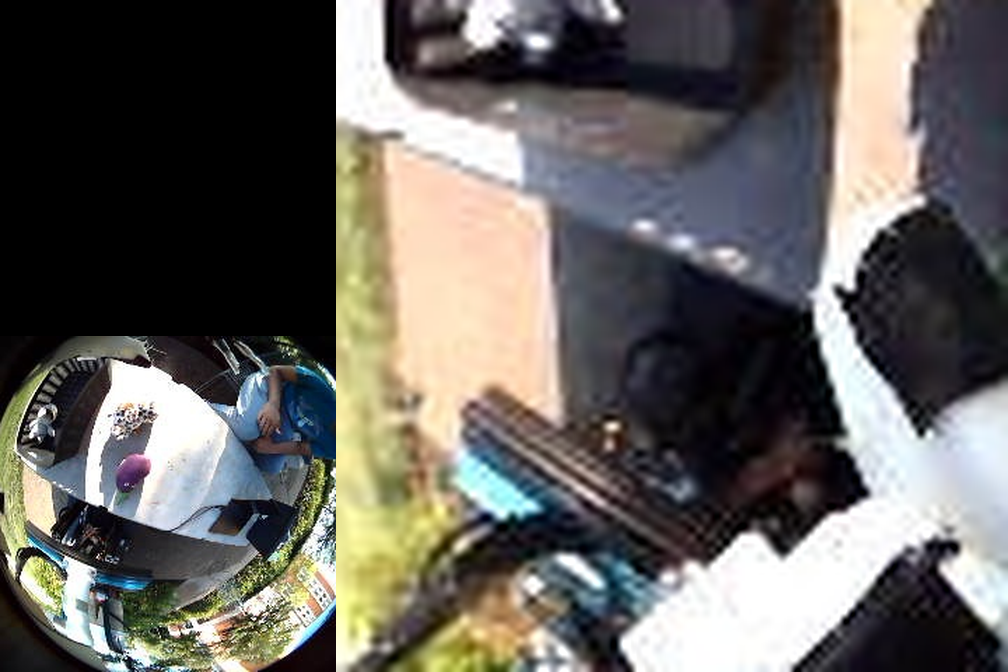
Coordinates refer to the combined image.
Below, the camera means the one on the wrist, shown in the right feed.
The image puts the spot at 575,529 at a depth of 457 millimeters.
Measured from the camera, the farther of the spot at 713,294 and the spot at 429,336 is the spot at 429,336.
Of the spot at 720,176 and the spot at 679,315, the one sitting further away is the spot at 679,315.
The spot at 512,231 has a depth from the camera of 1309 millimeters.
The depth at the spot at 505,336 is 1537 millimeters.
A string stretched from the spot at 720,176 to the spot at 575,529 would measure 332 millimeters.
